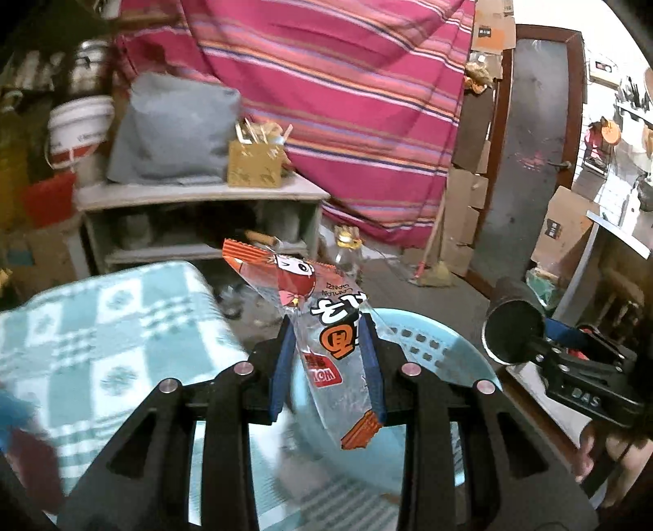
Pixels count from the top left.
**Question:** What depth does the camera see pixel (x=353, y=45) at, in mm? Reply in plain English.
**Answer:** The range from the camera to pixel (x=353, y=45) is 820 millimetres.

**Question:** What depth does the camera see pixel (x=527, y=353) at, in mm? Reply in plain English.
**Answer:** The range from the camera to pixel (x=527, y=353) is 134 millimetres.

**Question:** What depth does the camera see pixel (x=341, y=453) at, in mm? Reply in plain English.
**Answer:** The range from the camera to pixel (x=341, y=453) is 152 millimetres.

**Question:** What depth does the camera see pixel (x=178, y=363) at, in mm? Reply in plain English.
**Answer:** The range from the camera to pixel (x=178, y=363) is 227 millimetres.

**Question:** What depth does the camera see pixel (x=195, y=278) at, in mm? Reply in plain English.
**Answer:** The range from the camera to pixel (x=195, y=278) is 372 millimetres.

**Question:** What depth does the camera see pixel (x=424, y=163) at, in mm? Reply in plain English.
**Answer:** The range from the camera to pixel (x=424, y=163) is 1269 millimetres.

